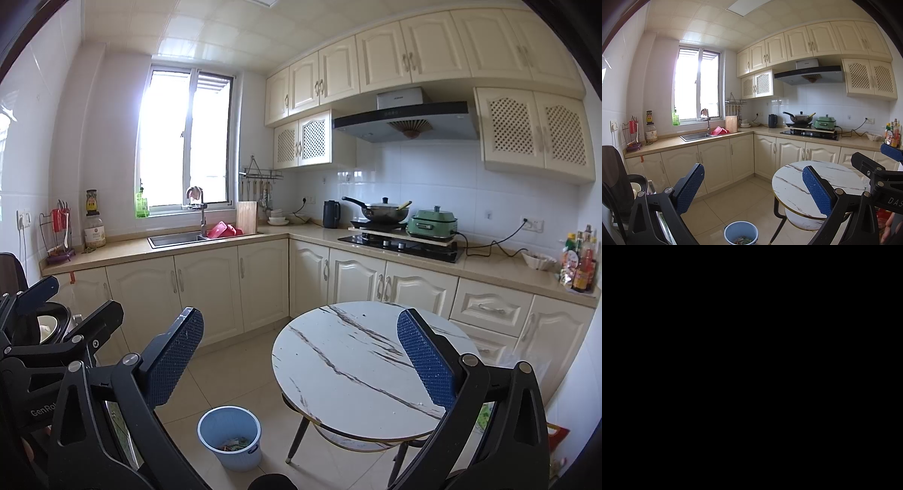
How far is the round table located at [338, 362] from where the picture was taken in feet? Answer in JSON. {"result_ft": 1.6}
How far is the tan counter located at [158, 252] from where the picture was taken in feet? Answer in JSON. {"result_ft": 3.7}
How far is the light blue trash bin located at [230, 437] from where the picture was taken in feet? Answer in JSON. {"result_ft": 2.4}
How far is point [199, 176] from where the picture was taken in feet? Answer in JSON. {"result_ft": 6.2}
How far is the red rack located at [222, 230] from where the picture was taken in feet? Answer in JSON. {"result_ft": 5.3}
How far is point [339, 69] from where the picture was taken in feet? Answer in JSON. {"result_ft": 4.3}
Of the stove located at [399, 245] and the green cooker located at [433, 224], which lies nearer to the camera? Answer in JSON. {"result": "green cooker"}
